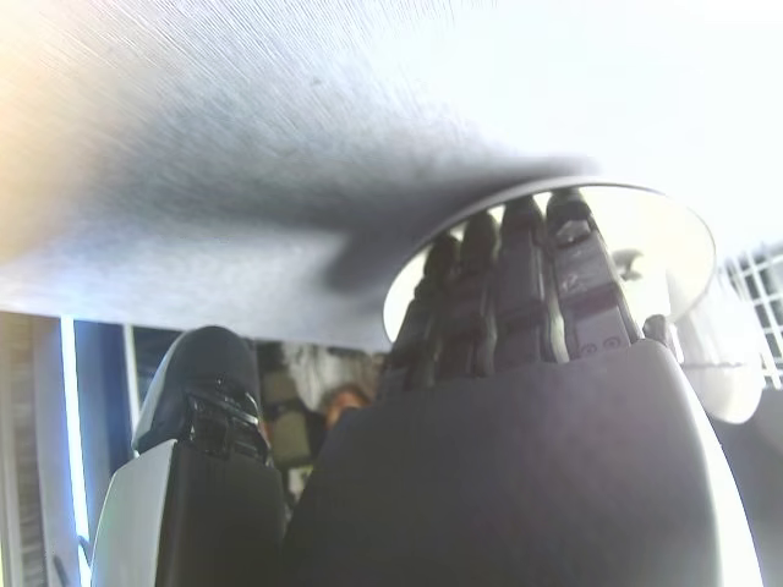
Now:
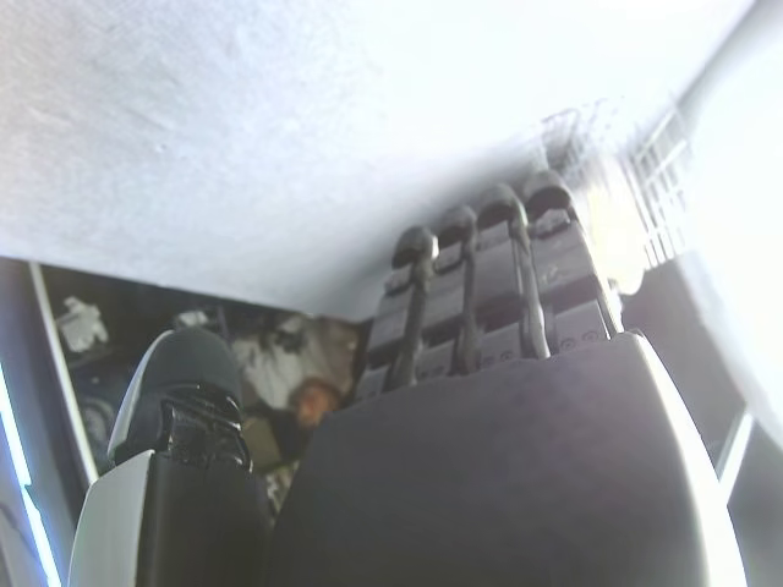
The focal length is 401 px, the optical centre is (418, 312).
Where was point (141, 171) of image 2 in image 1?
[266, 264]
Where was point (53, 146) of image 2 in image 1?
[174, 243]
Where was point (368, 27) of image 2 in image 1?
[595, 149]
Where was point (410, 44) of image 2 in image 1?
[631, 165]
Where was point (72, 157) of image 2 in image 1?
[193, 252]
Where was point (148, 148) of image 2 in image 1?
[282, 247]
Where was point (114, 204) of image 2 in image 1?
[225, 286]
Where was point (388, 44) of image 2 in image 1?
[605, 165]
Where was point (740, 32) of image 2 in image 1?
out of view
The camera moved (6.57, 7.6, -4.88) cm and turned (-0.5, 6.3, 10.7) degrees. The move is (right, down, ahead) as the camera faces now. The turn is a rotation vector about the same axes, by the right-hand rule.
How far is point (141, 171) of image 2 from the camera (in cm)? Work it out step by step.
Same point in image 1: (266, 264)
Lens distortion: small
Corrected for the turn = (266, 264) rotated by (0.5, -6.3, -10.7) degrees = (206, 293)
Parallax in y = 293 − 171 = 122 px
Pixels from centre = 293 − 312 = -19 px
Depth = (focal length × move down − pixels from centre × move ahead) / parallax = (401 × 7.6 − (-19) × (-4.88)) / 122 = (3047.6 − 92.72) / 122 = 2954.88 / 122 = 24.2 cm
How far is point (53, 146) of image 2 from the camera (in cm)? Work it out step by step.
Same point in image 1: (174, 243)
Lens distortion: too large to triangulate
Depth by eye ≈ 20.0 cm
